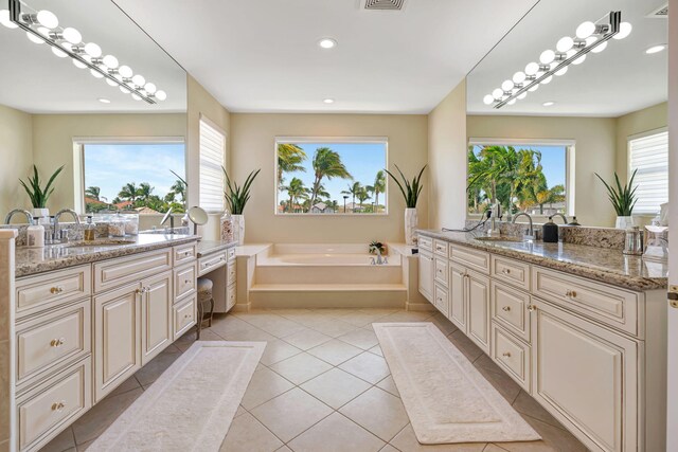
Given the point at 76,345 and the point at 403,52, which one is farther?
the point at 403,52

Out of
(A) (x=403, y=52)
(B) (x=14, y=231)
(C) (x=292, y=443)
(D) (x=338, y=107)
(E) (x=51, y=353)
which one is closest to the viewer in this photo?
(B) (x=14, y=231)

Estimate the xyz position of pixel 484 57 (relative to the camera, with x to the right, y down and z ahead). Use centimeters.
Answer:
(133, -154, 292)

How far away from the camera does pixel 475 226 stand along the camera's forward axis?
10.6ft

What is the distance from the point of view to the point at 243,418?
5.37 feet

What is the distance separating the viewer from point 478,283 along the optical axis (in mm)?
2117

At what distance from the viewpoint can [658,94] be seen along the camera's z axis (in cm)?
144

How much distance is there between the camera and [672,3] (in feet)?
2.73

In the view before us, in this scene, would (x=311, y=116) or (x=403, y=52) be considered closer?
(x=403, y=52)

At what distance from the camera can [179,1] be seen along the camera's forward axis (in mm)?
2146

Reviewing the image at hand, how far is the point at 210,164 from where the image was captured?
3.74 meters

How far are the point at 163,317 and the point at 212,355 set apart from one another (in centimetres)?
54

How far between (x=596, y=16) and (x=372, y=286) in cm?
283

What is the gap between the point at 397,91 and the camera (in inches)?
146

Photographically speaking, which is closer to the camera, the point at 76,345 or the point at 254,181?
the point at 76,345

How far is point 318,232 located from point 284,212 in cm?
58

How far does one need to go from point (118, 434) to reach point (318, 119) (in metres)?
4.01

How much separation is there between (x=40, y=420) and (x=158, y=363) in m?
1.12

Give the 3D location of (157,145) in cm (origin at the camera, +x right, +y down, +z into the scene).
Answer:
(-150, -67, 264)

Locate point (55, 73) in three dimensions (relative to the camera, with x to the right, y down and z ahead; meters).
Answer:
(-1.70, -0.92, 1.92)

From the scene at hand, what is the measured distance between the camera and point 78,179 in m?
2.02

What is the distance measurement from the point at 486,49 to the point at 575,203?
1.63 metres

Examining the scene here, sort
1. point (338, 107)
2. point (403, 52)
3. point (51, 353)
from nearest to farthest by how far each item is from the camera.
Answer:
point (51, 353), point (403, 52), point (338, 107)
